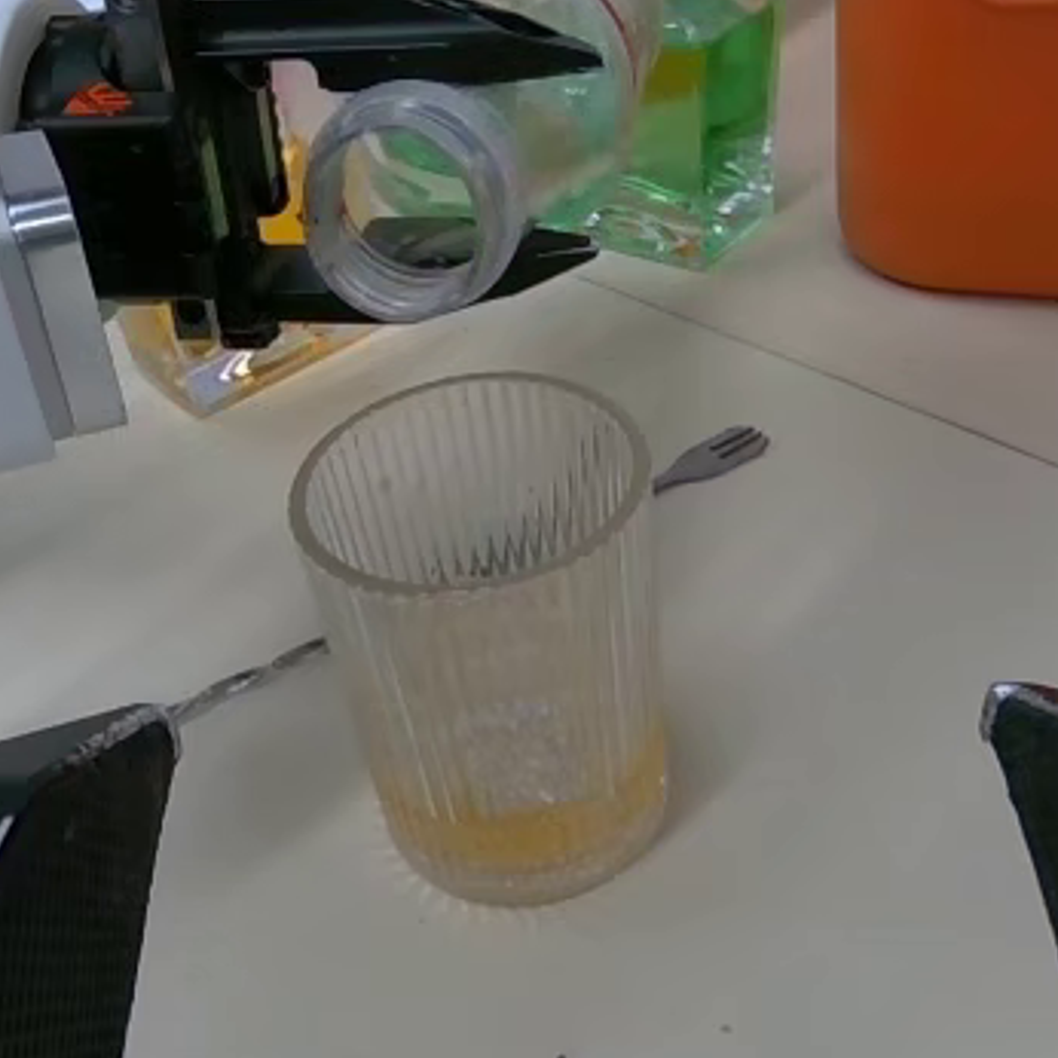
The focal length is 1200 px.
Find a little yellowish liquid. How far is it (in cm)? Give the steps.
Pixel: (518, 854)
Edge pixels: (400, 847), (663, 806)
Apparent size = sqrt((663 - 400)^2 + (847 - 806)^2) = 266 px
True size: about 5.9 cm
Depth = focal length * true size / apparent size = 1200 * 5.9 / 266 = 26.6 cm
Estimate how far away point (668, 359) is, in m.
0.415
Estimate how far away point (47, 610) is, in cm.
36.2
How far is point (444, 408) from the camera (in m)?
0.246
